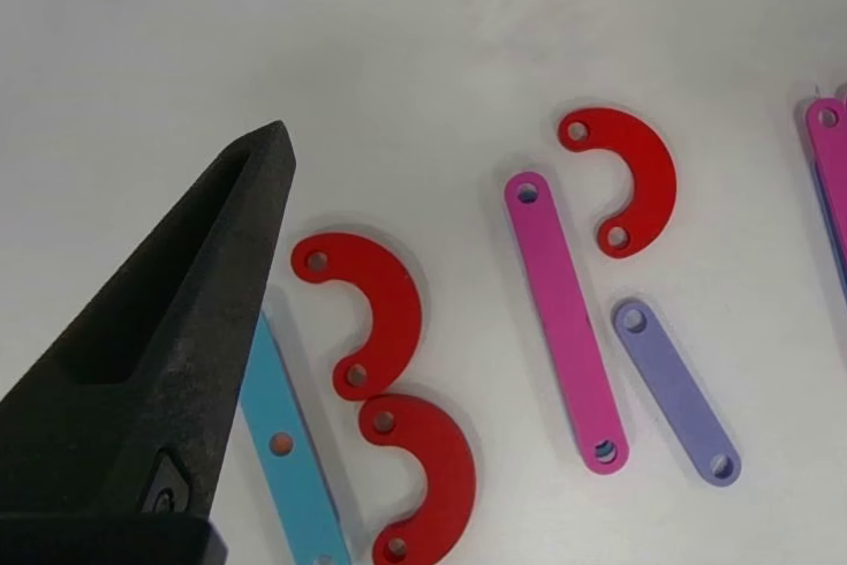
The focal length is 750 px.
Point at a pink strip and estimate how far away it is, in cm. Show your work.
Location: (560, 301)
Edges: (521, 173), (610, 473)
Size in pixels = sqrt((610 - 521)^2 + (473 - 173)^2) = 313 px
True size ≈ 13.2 cm
Depth = focal length * true size / size in pixels = 750 * 13.2 / 313 = 31.6 cm
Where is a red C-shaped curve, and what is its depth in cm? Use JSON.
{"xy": [334, 255], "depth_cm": 31.5}
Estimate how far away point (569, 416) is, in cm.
31.5
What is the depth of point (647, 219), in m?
0.329
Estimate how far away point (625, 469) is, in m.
0.317
